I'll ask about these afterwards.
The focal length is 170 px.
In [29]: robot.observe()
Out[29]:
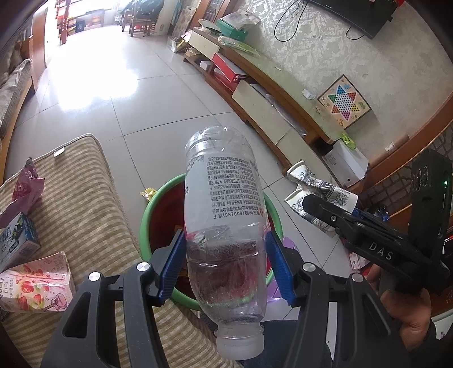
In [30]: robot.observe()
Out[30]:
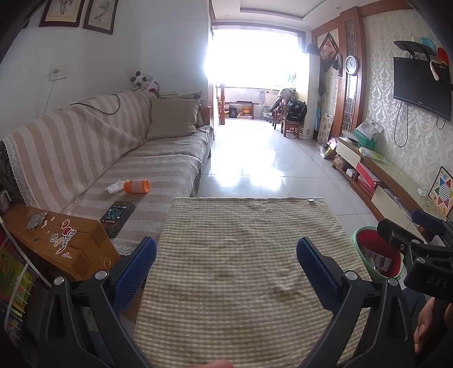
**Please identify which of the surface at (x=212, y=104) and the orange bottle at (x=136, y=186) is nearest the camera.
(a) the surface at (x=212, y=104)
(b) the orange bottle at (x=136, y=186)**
b

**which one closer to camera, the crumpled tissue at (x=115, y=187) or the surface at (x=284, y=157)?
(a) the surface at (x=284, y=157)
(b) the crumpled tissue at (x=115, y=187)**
b

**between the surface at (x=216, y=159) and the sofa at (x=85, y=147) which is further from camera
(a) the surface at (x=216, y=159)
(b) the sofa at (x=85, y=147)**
a

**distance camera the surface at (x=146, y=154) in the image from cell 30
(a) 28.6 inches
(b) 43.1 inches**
b

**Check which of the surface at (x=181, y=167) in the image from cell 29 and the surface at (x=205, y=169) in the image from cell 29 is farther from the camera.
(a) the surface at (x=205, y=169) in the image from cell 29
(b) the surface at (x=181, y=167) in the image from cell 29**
b

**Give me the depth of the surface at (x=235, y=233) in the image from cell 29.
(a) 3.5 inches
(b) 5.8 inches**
a

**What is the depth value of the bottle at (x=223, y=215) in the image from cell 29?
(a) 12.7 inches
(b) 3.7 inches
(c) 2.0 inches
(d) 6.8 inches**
b

